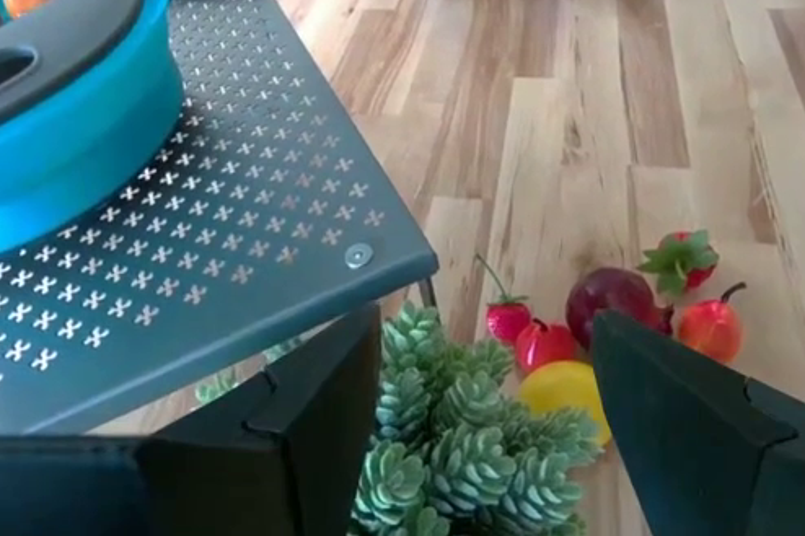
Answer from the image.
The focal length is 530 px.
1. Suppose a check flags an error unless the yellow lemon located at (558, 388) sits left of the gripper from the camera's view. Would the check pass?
no
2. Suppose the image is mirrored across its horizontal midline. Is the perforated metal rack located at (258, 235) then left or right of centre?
left
